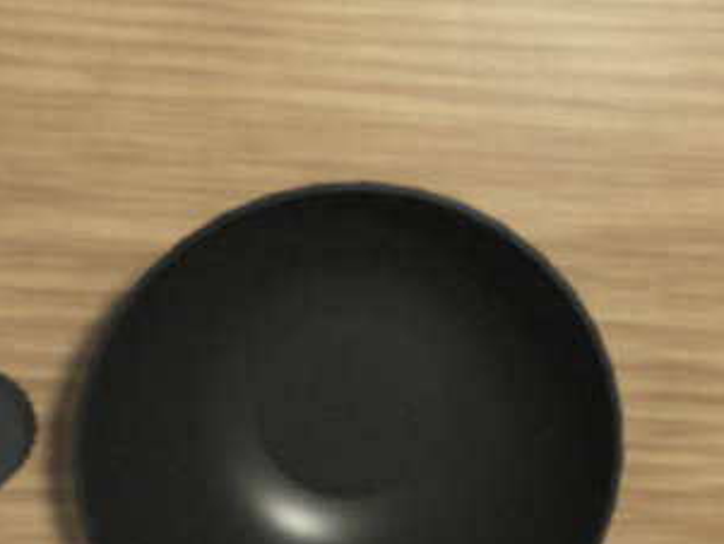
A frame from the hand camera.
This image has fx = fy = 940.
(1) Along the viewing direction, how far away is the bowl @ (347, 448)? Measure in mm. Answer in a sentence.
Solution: From where the picture was taken, the bowl @ (347, 448) is about 391 millimetres away.
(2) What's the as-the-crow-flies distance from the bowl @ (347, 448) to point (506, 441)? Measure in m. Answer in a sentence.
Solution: Taking depth into account, the bowl @ (347, 448) and point (506, 441) are 0.065 metres apart.
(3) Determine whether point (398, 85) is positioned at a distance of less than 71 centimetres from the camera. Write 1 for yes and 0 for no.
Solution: 1
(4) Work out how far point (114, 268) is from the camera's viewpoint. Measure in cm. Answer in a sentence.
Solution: The depth of point (114, 268) is 38.1 centimetres.
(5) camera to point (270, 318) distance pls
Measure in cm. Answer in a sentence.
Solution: In camera coordinates, point (270, 318) has a depth of 38.0 centimetres.
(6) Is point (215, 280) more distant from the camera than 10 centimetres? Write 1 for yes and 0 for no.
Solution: 1
